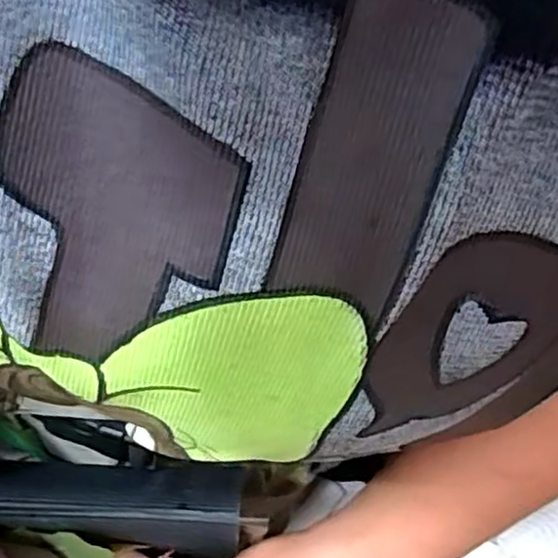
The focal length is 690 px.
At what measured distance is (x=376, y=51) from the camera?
5.19 inches

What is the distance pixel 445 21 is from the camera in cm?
12.9

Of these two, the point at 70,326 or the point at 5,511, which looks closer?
the point at 70,326

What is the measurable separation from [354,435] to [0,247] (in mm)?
100

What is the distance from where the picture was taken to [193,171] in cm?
13.9

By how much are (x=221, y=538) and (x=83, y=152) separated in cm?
23.2

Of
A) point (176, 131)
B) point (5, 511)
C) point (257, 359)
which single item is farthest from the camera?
point (5, 511)

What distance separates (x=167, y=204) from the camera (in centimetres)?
14.3

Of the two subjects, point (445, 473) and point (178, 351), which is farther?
point (445, 473)

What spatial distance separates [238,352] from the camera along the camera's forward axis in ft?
0.514

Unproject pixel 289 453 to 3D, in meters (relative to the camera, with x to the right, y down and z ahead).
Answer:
(0.003, 0.050, 0.193)

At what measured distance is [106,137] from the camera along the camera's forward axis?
14.5cm

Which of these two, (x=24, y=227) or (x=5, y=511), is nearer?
(x=24, y=227)

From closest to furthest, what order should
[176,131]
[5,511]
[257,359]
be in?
[176,131] → [257,359] → [5,511]

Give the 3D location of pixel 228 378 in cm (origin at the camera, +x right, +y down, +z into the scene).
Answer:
(-1.2, 2.4, 16.3)

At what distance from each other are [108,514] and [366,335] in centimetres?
15.5

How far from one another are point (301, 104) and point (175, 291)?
0.149 feet

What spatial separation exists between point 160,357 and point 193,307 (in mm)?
18

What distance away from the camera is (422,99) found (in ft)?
0.435

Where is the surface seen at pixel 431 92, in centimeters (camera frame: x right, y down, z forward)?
(2.7, -3.3, 13.2)

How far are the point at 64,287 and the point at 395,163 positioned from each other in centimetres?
7.7

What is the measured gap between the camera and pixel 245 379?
0.164 metres

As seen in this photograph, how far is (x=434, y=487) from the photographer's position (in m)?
0.260
